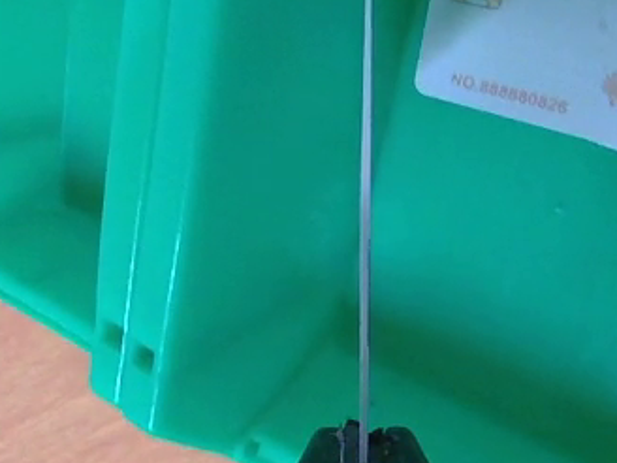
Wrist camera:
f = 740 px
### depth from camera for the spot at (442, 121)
about 18.3 cm

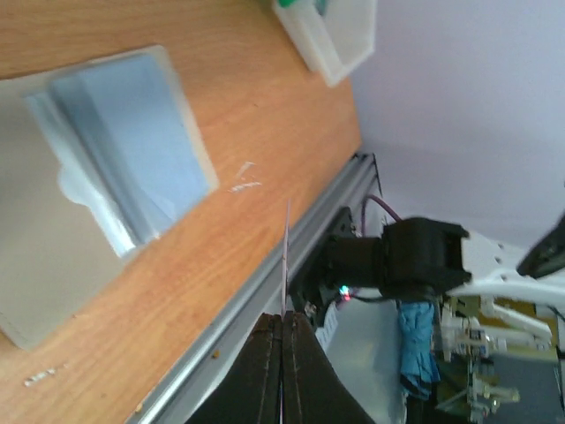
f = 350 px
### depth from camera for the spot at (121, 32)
about 20.2 cm

